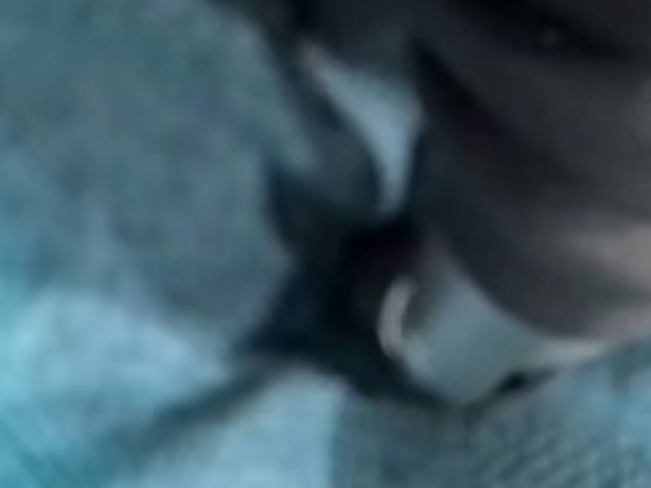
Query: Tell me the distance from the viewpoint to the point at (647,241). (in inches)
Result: About 2.4 inches.
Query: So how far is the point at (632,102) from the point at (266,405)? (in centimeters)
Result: Just about 5.7 centimeters.
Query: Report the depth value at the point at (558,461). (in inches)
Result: I'd estimate 3.6 inches.
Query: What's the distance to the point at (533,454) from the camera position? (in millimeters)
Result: The depth is 92 millimeters.
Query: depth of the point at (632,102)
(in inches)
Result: It's 2.3 inches away.
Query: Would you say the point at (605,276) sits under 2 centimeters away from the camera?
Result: No.
